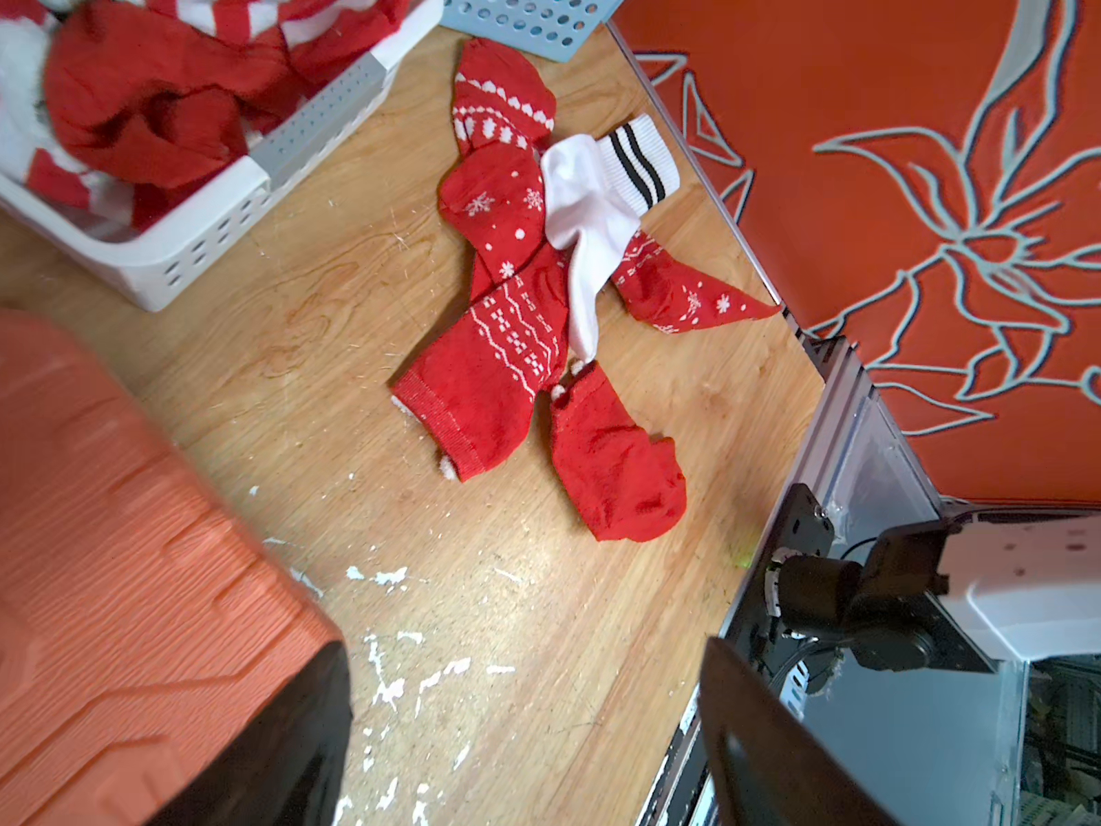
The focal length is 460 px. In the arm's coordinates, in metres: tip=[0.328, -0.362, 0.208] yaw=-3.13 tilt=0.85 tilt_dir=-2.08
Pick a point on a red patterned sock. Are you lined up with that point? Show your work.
Red patterned sock: at (622, 477)
Going straight down, the gripper lands at: (353, 576)
Gap right in the picture ≈ 0.179 m
Gap up in the picture ≈ 0.056 m
Picture right, in the arm's axes = (cos(yaw), sin(yaw)) = (cos(-3.13), sin(-3.13)) = (-1.000, -0.012)
Picture up, in the arm's axes = (-sin(yaw), cos(yaw)) = (0.012, -1.000)
Move = gap right × picture right + gap up × picture up = 0.179 × (-1.000, -0.012) + 0.056 × (0.012, -1.000) = (-0.178, -0.058) m
Goal = tip + move = (0.328, -0.362) + (-0.178, -0.058) = (0.150, -0.420) m
Distance to move = √((-0.178)² + (-0.058)²) = 0.187 m
Lined up (within 0.02 m)? 0.187 ≥ 0.02, so no
